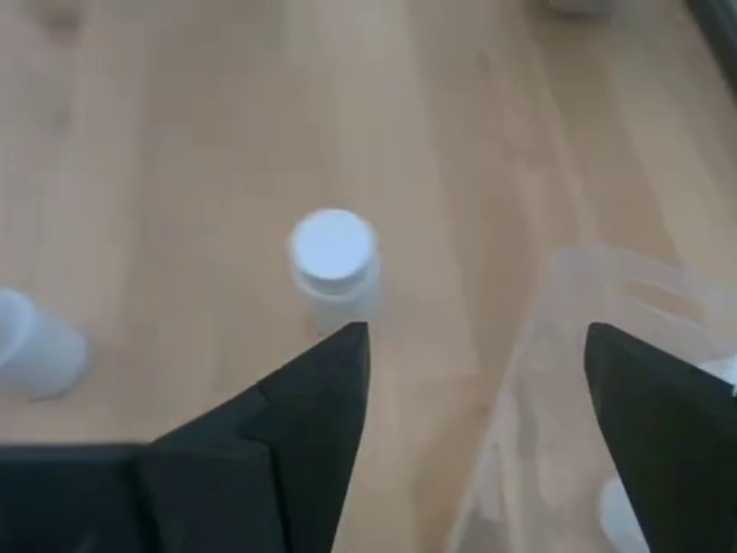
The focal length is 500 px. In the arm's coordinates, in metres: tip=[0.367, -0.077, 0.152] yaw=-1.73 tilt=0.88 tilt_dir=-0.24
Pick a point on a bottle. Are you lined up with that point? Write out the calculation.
Bottle: pixel (9, 346)
Going straight down, the gripper lands at: (417, 471)
Offset right in the picture ≈ -0.174 m
Offset up in the picture ≈ 0.039 m
Picture right, in the arm's axes = (cos(yaw), sin(yaw)) = (cos(-1.73), sin(-1.73)) = (-0.159, -0.987)
Picture up, in the arm's axes = (-sin(yaw), cos(yaw)) = (0.987, -0.159)
Move = offset right × picture right + offset up × picture up = -0.174 × (-0.159, -0.987) + 0.039 × (0.987, -0.159) = (0.066, 0.166) m
Target = tip + move = (0.367, -0.077) + (0.066, 0.166) = (0.433, 0.089) m
Length of the move = √(0.066² + 0.166²) = 0.179 m
Lined up (within 0.02 m)? 0.179 ≥ 0.02, so no
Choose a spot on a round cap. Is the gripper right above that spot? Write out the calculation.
Round cap: pixel (333, 238)
Going straight down, the gripper lands at: (417, 471)
Offset right in the picture ≈ -0.044 m
Offset up in the picture ≈ 0.086 m
Picture right, in the arm's axes = (cos(yaw), sin(yaw)) = (cos(-1.73), sin(-1.73)) = (-0.159, -0.987)
Picture up, in the arm's axes = (-sin(yaw), cos(yaw)) = (0.987, -0.159)
Move = offset right × picture right + offset up × picture up = -0.044 × (-0.159, -0.987) + 0.086 × (0.987, -0.159) = (0.092, 0.030) m
Target = tip + move = (0.367, -0.077) + (0.092, 0.030) = (0.459, -0.047) m
Length of the move = √(0.092² + 0.030²) = 0.097 m
Lined up (within 0.02 m)? 0.097 ≥ 0.02, so no
